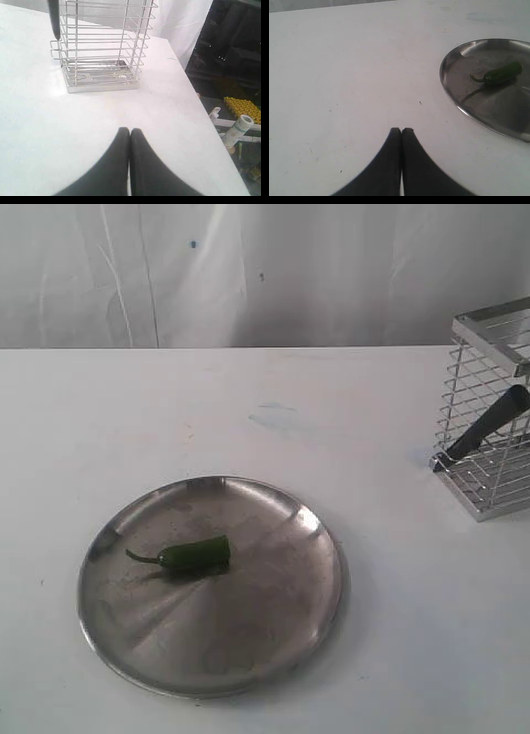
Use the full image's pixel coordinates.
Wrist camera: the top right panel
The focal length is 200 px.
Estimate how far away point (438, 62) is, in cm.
39.7
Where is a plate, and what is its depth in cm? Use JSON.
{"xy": [473, 104], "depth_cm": 30.4}
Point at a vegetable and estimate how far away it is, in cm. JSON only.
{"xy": [502, 72], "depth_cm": 32.8}
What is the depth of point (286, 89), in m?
0.349
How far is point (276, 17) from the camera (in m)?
0.609
